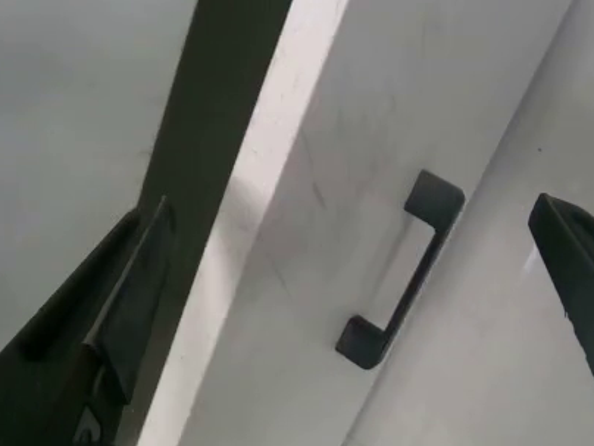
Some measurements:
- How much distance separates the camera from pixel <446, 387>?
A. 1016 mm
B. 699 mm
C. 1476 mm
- B
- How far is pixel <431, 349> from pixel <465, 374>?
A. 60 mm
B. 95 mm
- A
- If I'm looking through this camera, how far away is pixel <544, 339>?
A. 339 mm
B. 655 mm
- B
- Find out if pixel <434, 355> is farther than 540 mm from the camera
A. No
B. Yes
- B
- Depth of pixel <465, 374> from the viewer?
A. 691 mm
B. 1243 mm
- A
